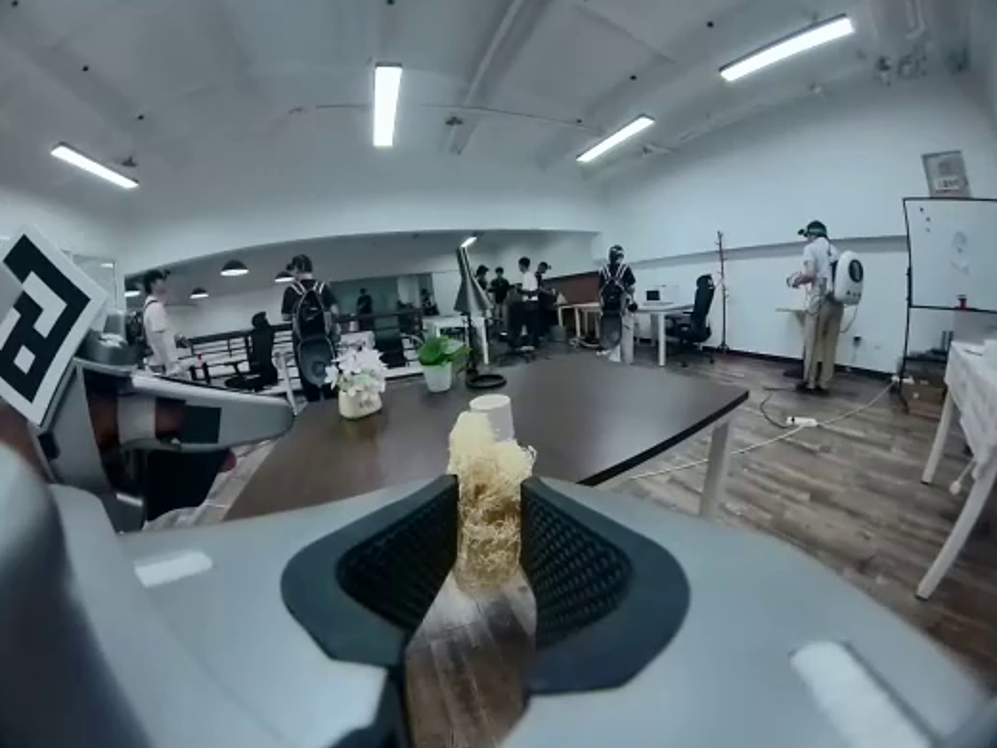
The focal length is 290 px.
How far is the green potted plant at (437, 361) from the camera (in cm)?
99.3
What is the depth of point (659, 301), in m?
3.82
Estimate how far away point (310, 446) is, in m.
0.60
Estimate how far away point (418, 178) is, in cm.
374.0
